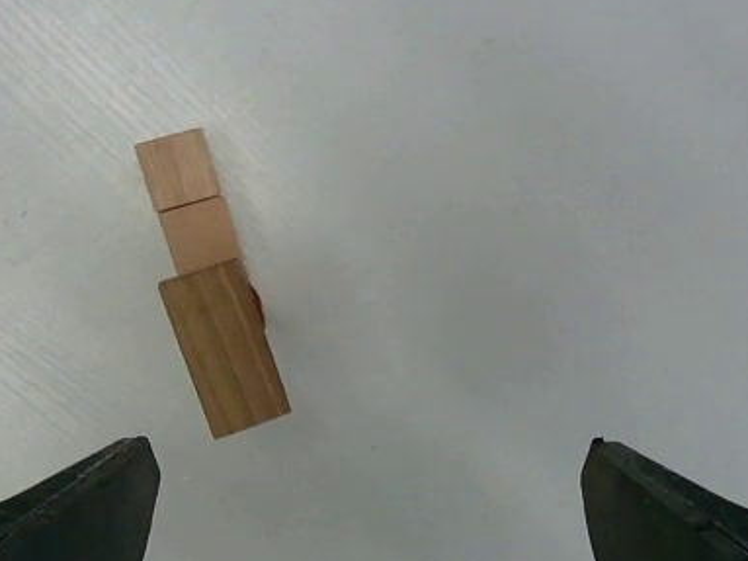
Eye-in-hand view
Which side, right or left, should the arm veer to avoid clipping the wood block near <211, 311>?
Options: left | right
right

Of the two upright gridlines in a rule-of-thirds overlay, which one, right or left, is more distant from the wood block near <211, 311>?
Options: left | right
right

